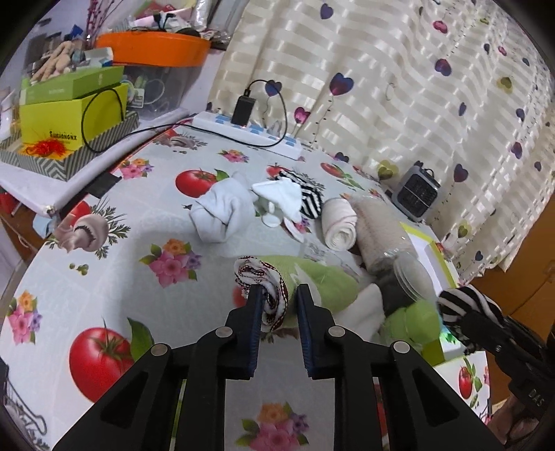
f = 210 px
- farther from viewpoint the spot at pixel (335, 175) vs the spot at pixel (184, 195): The spot at pixel (335, 175).
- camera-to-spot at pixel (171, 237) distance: 0.204 metres.
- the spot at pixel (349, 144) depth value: 0.554 metres.
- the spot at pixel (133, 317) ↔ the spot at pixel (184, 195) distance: 0.166 metres.
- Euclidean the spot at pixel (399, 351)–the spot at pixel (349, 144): 0.604 metres.
